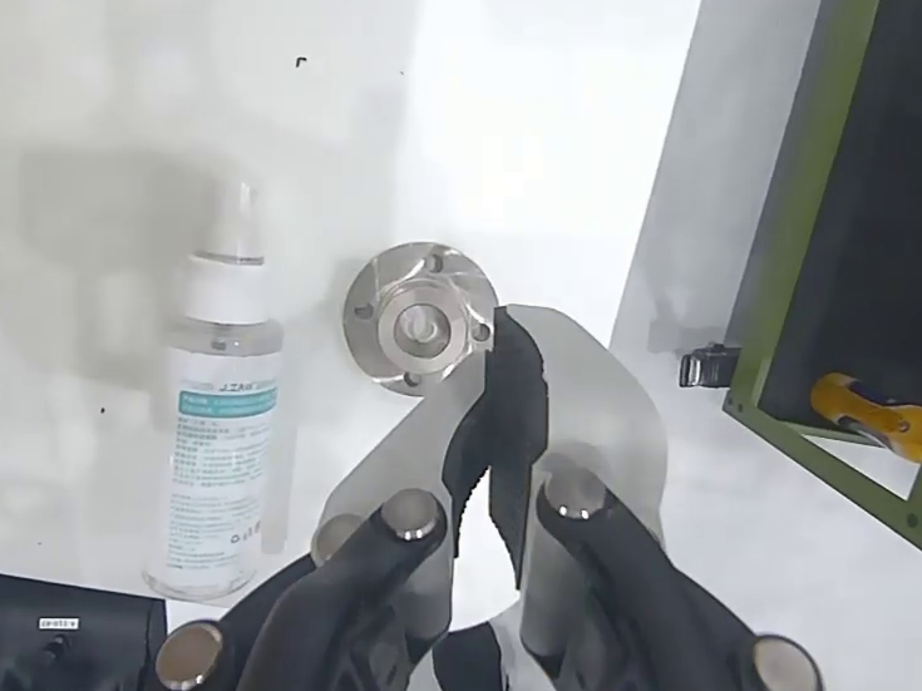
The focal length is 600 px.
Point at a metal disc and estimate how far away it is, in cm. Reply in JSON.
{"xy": [419, 326], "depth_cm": 20.3}
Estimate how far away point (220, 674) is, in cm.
6.8
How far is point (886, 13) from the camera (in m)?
0.657
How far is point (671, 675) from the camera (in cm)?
6.5
